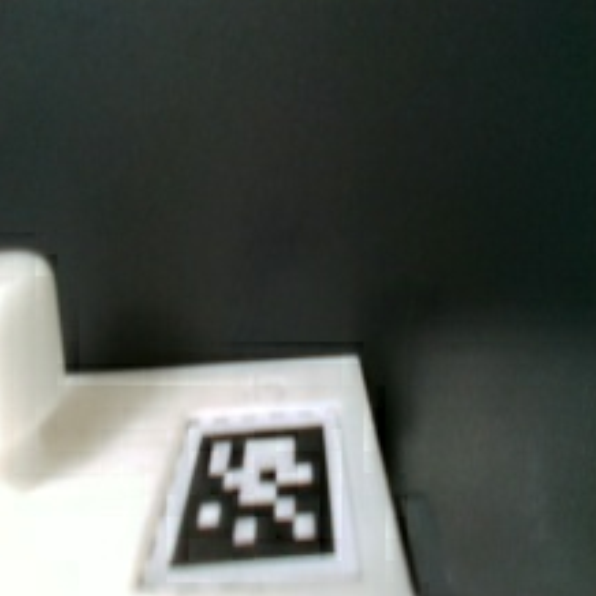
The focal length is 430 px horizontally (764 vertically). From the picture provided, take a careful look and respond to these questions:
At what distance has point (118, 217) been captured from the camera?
83 millimetres

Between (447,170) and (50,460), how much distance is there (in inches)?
2.81

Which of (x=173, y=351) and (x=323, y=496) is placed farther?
(x=173, y=351)

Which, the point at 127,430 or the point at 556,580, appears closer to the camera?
the point at 127,430

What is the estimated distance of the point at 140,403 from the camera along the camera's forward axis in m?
0.076

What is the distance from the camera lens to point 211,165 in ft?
0.264

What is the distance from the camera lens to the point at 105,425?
0.072m

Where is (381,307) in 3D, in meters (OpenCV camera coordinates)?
(0.016, 0.001, 0.084)

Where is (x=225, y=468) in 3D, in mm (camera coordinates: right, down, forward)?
(-11, 14, 64)

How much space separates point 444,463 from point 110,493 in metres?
0.064

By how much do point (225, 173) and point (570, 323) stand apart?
0.222 ft

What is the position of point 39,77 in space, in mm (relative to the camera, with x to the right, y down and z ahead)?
(-47, -22, 79)

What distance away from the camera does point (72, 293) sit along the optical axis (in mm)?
87

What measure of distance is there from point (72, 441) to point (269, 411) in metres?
0.031

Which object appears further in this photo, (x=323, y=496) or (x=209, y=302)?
(x=209, y=302)

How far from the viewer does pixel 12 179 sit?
0.272 ft

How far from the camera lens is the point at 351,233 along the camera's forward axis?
0.268 feet

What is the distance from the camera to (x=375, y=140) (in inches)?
3.07

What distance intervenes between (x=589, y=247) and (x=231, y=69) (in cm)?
6.8

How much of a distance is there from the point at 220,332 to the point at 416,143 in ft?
0.141

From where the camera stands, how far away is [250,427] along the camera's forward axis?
0.230ft
